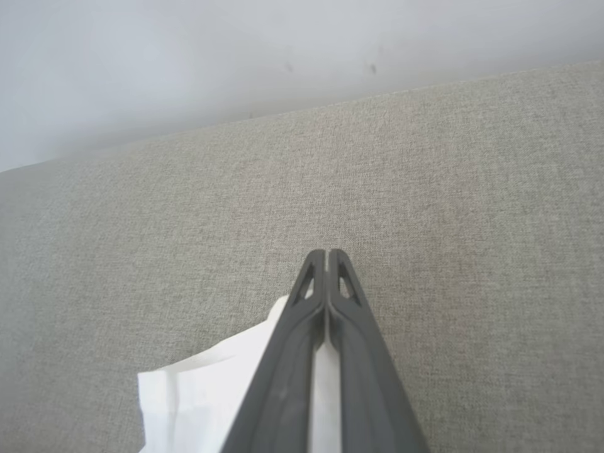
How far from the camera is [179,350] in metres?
0.169

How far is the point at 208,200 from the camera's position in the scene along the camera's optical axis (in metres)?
0.208

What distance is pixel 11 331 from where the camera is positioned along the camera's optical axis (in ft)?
0.760

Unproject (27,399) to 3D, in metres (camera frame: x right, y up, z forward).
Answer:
(-0.170, -0.108, 0.201)

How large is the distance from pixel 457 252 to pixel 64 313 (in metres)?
0.243

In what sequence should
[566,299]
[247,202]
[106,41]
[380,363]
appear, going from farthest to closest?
[106,41] > [247,202] > [566,299] > [380,363]

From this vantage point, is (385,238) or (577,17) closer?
(385,238)

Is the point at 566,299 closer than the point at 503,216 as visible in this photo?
Yes

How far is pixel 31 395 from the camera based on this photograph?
7.90 inches

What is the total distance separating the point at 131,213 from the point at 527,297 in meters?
0.245

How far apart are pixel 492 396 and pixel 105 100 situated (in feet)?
1.686

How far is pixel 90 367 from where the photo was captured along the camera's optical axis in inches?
7.41

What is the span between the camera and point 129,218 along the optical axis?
229 millimetres

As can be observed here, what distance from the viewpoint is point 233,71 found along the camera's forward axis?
345 mm

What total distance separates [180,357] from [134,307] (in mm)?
48

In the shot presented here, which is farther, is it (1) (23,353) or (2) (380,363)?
(1) (23,353)

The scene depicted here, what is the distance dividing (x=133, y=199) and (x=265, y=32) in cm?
19.4

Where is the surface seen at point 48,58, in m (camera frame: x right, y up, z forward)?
(-0.286, 0.191, 0.365)

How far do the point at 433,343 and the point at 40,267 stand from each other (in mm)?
278

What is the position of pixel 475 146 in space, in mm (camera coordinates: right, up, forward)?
(91, 42, 153)

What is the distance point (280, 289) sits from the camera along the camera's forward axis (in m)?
0.160

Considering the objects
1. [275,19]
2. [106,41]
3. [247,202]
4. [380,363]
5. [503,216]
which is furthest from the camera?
[106,41]

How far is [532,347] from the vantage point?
10.9cm
